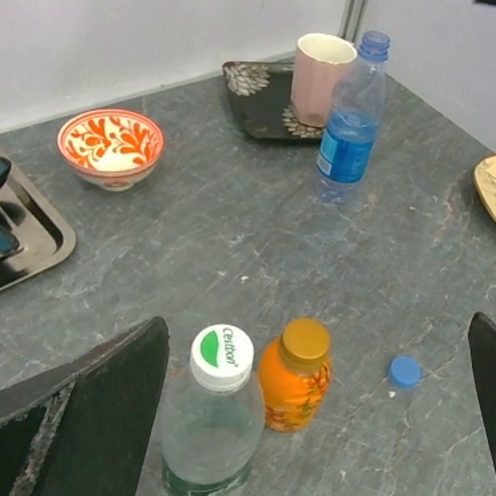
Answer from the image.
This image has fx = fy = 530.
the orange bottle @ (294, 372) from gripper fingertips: 27.6 centimetres
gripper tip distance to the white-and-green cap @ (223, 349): 13.1 centimetres
